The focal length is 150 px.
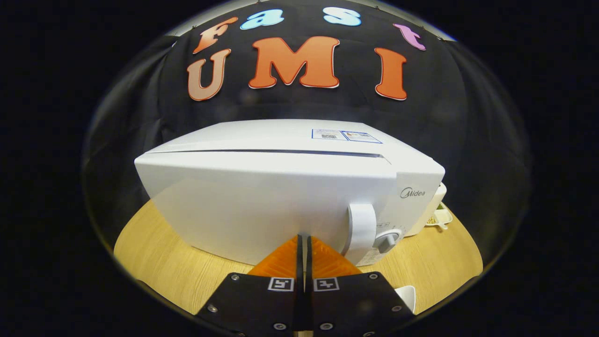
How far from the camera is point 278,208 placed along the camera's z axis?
125 millimetres

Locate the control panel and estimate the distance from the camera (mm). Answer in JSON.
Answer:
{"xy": [411, 201], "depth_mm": 124}

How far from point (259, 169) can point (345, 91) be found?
20.57 inches

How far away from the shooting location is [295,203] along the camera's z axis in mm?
120

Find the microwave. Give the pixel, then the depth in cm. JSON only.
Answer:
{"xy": [262, 196], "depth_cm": 11.9}

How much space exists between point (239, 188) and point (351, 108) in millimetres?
527

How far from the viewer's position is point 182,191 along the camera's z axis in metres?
0.128

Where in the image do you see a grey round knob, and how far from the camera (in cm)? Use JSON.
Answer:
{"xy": [387, 242], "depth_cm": 14.0}

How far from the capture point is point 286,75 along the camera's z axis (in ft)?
1.446

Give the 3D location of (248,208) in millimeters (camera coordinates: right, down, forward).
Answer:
(-49, 35, 128)

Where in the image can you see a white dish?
[440, 217]

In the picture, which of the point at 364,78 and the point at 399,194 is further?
the point at 364,78

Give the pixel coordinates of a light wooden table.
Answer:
(159,261)

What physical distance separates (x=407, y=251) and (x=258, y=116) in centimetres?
67.8

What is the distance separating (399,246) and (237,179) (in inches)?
13.74

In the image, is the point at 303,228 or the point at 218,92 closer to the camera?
the point at 303,228

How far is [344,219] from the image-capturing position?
12.7 cm

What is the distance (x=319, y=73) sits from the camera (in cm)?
42.9

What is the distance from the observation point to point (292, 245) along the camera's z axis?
0.388 ft

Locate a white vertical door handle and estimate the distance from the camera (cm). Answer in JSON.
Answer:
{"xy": [361, 229], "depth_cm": 10.6}

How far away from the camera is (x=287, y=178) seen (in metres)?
0.108

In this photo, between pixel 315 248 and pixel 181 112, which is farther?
pixel 181 112

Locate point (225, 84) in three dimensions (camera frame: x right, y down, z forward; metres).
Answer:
(-0.326, -0.427, 0.466)
